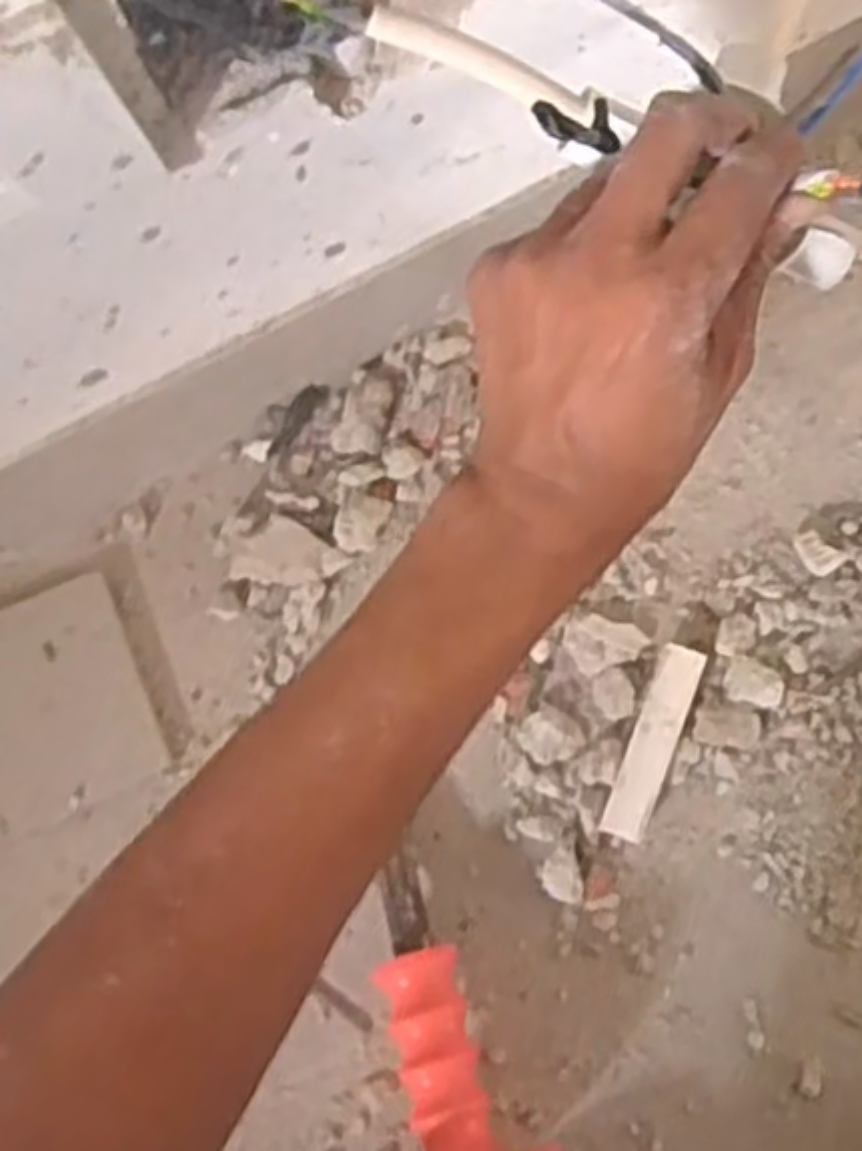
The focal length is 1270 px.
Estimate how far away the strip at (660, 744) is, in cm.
56.7
